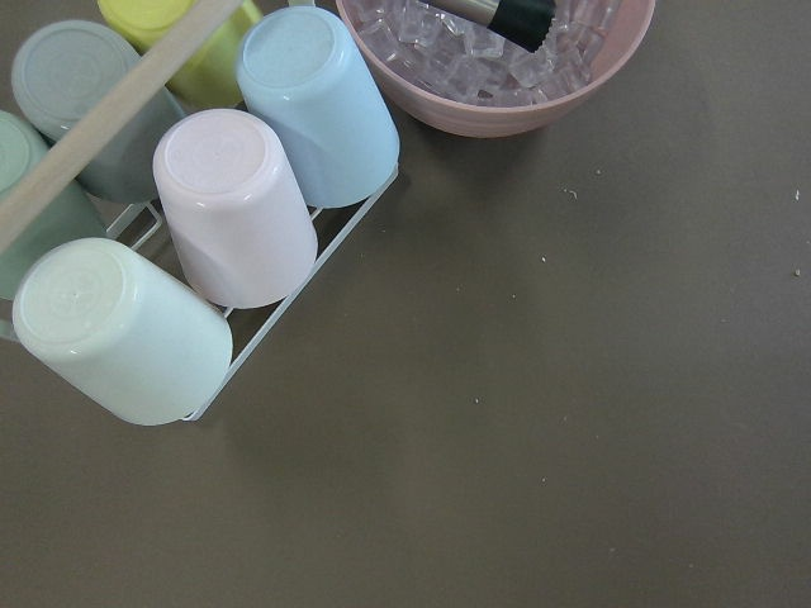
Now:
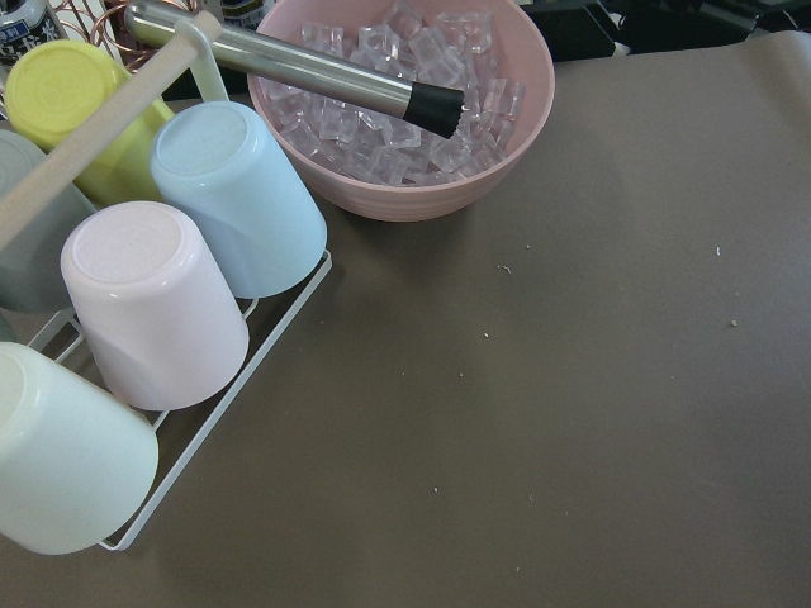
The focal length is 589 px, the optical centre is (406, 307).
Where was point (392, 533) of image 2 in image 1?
[432, 434]
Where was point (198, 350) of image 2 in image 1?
[273, 258]
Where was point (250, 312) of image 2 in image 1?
[316, 214]
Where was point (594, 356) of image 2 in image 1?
[648, 291]
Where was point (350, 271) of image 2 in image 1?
[415, 181]
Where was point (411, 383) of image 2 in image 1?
[464, 298]
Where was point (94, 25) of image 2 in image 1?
out of view
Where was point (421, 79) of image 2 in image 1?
out of view
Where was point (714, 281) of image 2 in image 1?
[786, 227]
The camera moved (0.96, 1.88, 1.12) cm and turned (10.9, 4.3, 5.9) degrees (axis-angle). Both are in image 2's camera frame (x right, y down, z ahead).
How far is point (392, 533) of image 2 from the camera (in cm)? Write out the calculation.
In image 1: (432, 434)
Lens distortion: small
With the camera's turn undone = (432, 434) rotated by (-10.9, -4.3, -5.9) degrees = (408, 556)
Disparity in y = 556 - 533 = 23 px
Pixels from centre = 556 - 307 = 249 px
Depth = (focal length · move down - pixels from centre · move ahead) / disparity = (589 · 1.88 - 249 · 1.12) / 23 = (1107.32 - 278.88) / 23 = 828.44 / 23 = 36.0 cm
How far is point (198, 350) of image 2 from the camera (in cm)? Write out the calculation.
In image 1: (273, 258)
Lens distortion: small
With the camera's turn undone = (273, 258) rotated by (-10.9, -4.3, -5.9) degrees = (226, 387)
Disparity in y = 387 - 350 = 37 px
Pixels from centre = 387 - 307 = 80 px
Depth = (focal length · move down - pixels from centre · move ahead) / disparity = (589 · 1.88 - 80 · 1.12) / 37 = (1107.32 - 89.6) / 37 = 1017.72 / 37 = 27.5 cm
